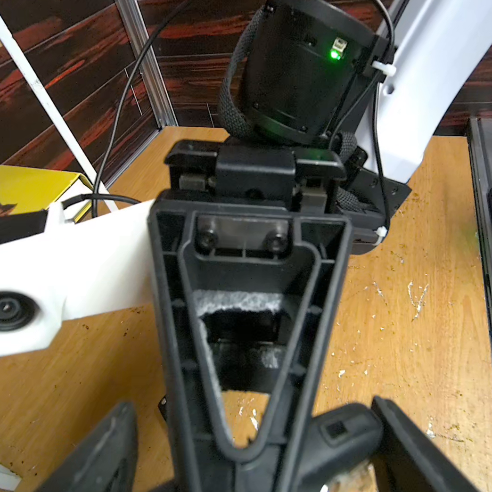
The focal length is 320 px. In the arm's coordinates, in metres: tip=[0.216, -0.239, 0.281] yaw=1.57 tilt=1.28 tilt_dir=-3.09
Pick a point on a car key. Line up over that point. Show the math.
Car key: at (337, 431)
Going straight down, the gripper lands at: (248, 414)
Offset right in the picture ≈ 0.024 m
Offset up in the picture ≈ -0.009 m
Picture right, in the arm's axes = (cos(yaw), sin(yaw)) = (cos(1.57), sin(1.57)) = (0.001, 1.000)
Picture up, in the arm's axes = (-sin(yaw), cos(yaw)) = (-1.000, 0.001)
Move = offset right × picture right + offset up × picture up = 0.024 × (0.001, 1.000) + (-0.009) × (-1.000, 0.001) = (0.009, 0.024) m
New position = tip + move = (0.216, -0.239) + (0.009, 0.024) = (0.225, -0.215) m
Distance to move = √(0.009² + 0.024²) = 0.026 m
Lined up already (within 0.02 m)? 0.026 ≥ 0.02, so no
